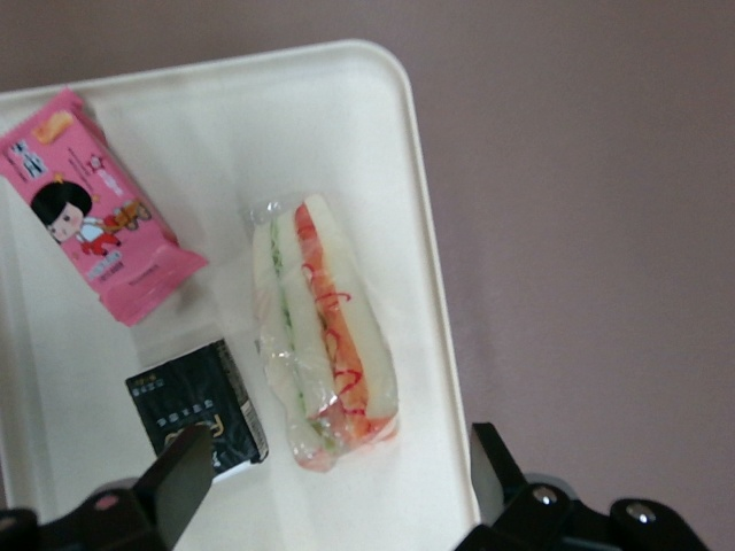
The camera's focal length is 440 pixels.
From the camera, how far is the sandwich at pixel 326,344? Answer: 21.1 centimeters
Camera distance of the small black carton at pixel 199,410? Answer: 23.6 centimeters
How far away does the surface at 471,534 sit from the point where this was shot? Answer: 7.7 centimeters
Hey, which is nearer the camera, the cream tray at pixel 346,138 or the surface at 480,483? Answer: the surface at 480,483
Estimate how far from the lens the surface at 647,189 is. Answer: 27.6 centimeters
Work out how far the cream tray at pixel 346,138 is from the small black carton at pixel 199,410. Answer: 17.7 centimeters
